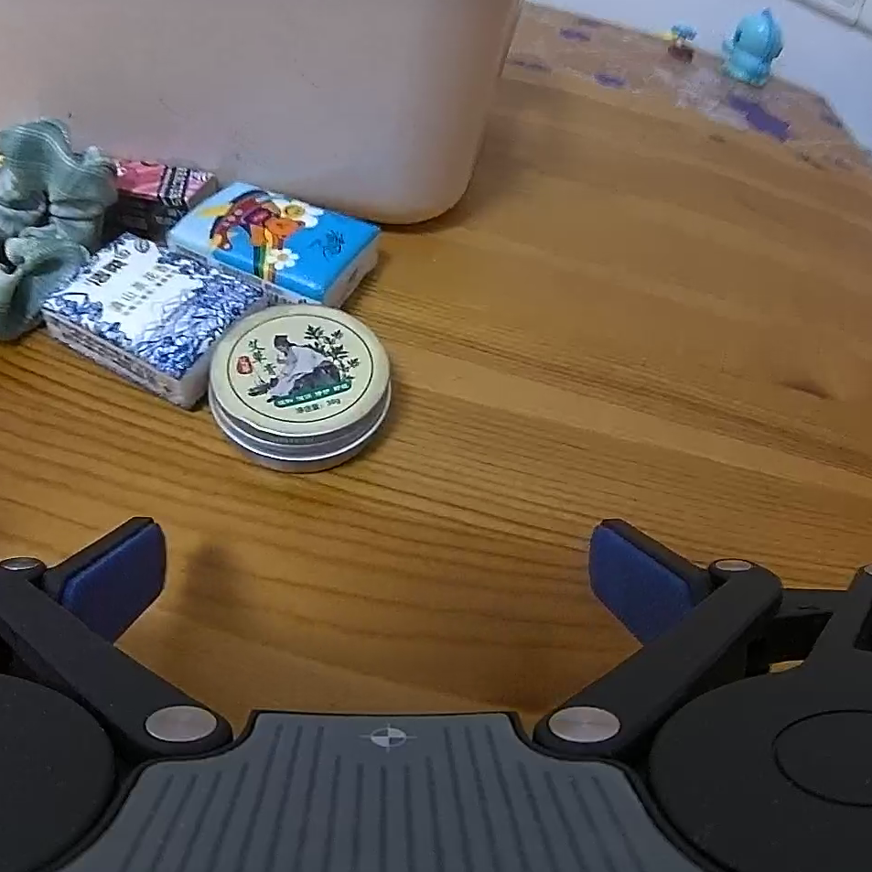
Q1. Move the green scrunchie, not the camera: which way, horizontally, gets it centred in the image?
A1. right

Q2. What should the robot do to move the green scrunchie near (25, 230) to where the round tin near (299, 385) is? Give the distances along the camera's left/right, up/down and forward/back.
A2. right 0.114 m, down 0.058 m and back 0.037 m

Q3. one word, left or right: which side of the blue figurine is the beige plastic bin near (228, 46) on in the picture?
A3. left

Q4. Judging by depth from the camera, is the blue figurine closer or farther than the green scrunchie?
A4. farther

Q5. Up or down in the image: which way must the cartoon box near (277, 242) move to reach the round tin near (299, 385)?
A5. down

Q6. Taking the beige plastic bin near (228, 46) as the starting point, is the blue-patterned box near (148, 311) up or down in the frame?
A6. down

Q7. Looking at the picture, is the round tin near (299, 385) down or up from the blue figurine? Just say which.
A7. down

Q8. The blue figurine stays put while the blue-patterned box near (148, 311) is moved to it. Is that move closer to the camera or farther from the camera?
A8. farther

